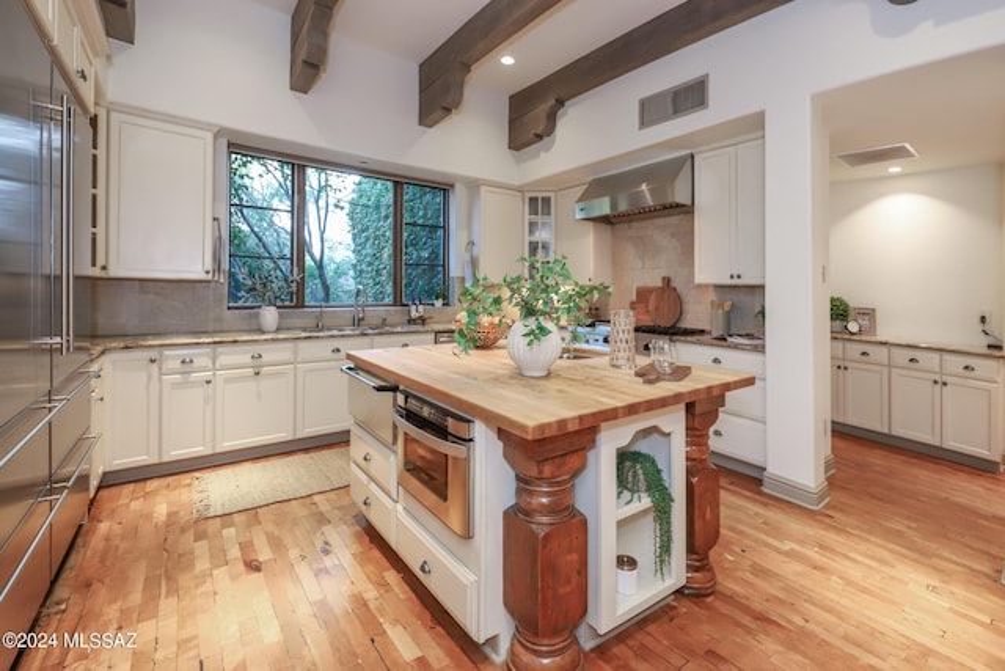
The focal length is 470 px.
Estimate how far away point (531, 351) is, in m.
1.755
